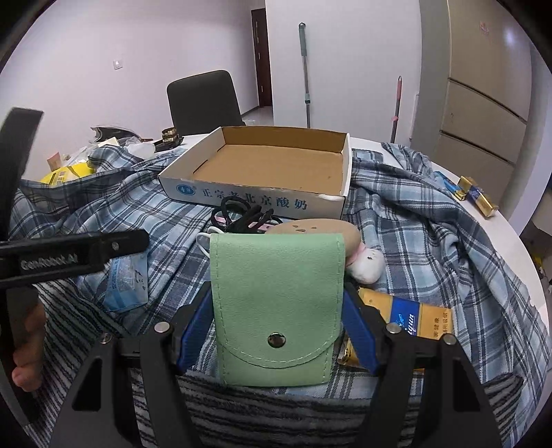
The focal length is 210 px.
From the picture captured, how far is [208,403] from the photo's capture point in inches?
3.68

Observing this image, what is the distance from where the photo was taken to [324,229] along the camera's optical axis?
181mm

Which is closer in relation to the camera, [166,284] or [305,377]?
[305,377]

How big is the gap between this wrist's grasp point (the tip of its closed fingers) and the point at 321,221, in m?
0.090

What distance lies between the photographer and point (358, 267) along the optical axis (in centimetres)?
15.4

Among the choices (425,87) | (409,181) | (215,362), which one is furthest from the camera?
(425,87)

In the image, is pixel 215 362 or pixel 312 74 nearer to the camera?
pixel 215 362

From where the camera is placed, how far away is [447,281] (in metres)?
0.142

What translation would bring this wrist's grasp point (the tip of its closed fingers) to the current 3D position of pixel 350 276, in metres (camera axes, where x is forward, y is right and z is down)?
(0.031, 0.060, 0.001)

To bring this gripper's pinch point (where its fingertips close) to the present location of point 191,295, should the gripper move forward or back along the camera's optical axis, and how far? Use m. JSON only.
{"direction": "forward", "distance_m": 0.042}

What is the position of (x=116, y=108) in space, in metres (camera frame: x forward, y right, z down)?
(1.202, -1.357, -1.045)

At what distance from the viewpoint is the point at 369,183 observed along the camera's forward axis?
25.5 centimetres

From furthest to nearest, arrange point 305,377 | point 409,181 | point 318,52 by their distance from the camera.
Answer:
1. point 318,52
2. point 409,181
3. point 305,377

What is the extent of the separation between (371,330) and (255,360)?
66 millimetres

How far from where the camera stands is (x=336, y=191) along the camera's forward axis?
26.4 centimetres

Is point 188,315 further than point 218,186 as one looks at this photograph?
No

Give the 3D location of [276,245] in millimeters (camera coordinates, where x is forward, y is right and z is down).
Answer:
(106, 1, 8)

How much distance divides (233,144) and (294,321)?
371 millimetres

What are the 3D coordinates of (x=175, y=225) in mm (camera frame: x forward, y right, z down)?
(241, -122, -6)

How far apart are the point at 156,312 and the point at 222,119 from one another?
1.134 m

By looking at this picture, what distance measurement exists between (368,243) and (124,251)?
0.213m

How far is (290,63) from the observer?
1037 mm

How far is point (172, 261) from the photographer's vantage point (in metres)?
0.193

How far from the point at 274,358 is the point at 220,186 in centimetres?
18.4

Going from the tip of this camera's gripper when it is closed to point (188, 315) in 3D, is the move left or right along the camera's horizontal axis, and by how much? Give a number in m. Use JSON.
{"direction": "left", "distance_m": 0.039}

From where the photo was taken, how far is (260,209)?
223mm

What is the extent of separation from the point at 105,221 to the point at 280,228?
0.283m
